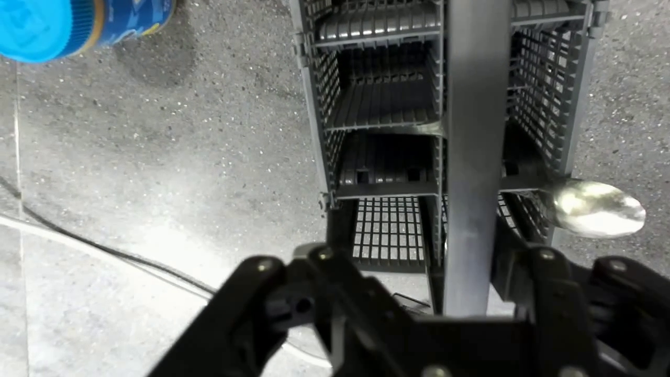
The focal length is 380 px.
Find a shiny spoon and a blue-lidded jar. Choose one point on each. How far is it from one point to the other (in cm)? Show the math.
Shiny spoon: pixel (600, 208), depth ≈ 21.0 cm
Blue-lidded jar: pixel (36, 25), depth ≈ 21.7 cm
Gap in the image plane ≈ 33.0 cm
Depth gap = 21.7 - 21.0 = 0.7 cm
Distance = √(gap in the image plane² + depth gap²) = √(33.0² + 0.7²) = 33.0 cm
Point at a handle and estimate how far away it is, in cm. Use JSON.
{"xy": [474, 156], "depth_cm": 12.4}
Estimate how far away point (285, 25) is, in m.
0.32
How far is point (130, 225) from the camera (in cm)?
45.5
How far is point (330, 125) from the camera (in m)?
0.25
